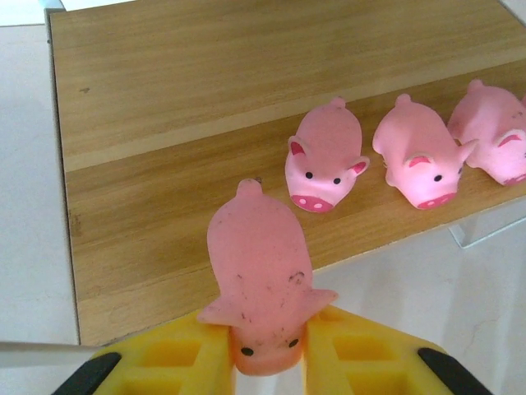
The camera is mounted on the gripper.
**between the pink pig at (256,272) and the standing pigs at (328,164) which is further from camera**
The standing pigs

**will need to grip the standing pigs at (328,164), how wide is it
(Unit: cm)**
3.1 cm

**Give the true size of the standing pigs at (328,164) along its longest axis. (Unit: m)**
0.045 m

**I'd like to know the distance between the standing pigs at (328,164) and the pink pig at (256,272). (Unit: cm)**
6.5 cm

